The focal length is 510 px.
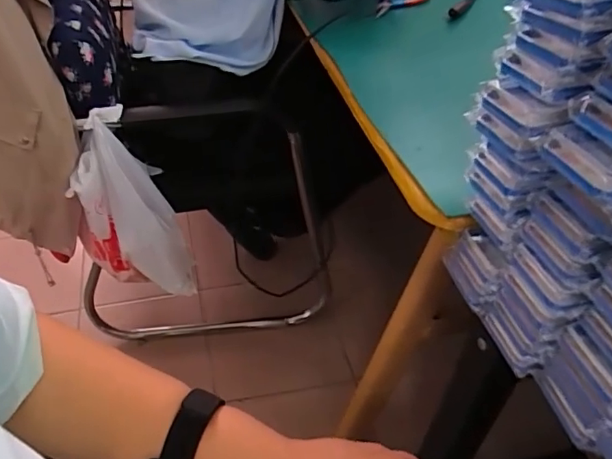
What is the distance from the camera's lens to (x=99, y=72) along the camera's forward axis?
0.802 m

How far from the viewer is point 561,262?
38.3 cm

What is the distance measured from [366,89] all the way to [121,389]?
0.610 m

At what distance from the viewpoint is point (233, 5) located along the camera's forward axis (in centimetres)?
84.2

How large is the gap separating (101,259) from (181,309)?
0.401 meters

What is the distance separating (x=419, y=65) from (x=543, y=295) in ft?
1.611

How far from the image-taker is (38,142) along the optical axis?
75.2 centimetres

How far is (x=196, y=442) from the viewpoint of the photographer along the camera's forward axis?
1.084ft

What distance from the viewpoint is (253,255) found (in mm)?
1321

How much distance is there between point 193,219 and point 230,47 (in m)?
0.517

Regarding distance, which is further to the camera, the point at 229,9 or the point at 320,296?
the point at 320,296

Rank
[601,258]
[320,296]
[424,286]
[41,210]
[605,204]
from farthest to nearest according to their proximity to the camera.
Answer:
[320,296] → [41,210] → [424,286] → [601,258] → [605,204]

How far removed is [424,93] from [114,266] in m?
0.624

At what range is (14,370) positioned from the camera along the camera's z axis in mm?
286

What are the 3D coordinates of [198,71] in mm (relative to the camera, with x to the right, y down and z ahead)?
(-192, -281, 873)

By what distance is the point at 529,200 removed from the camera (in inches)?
15.73

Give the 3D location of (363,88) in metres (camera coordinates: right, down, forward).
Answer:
(0.083, -0.220, 0.807)

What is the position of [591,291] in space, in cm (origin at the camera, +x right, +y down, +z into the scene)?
(17.8, 3.8, 37.1)

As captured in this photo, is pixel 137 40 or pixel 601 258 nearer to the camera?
pixel 601 258

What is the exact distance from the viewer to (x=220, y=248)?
130.3 centimetres

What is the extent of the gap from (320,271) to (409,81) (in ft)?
1.549

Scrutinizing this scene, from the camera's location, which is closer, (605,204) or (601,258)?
(605,204)

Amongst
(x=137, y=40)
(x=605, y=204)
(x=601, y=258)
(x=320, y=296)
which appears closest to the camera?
(x=605, y=204)
